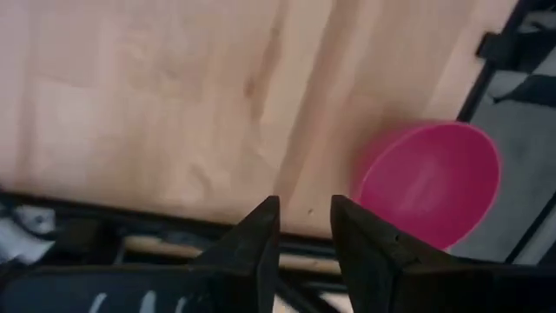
Q: How far away from the viewer does the spot at (383, 23) sit? Round it.
A: 11 inches.
Q: i need the depth for the spot at (99, 175)
Round it.
A: 11 inches.
Q: If I'm looking through this camera, how far away is the spot at (372, 186)? Round it.
A: 13 inches.
Q: Which one's nearer, the spot at (201, 164) or the spot at (95, 15)?
A: The spot at (95, 15).
